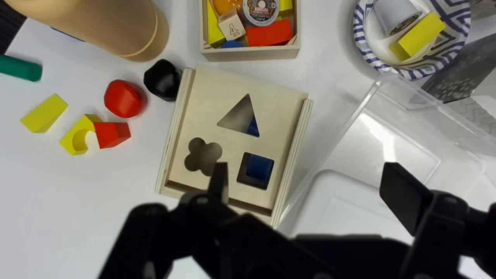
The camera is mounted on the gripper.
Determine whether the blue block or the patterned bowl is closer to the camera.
The blue block is closest.
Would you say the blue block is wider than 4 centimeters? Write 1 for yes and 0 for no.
0
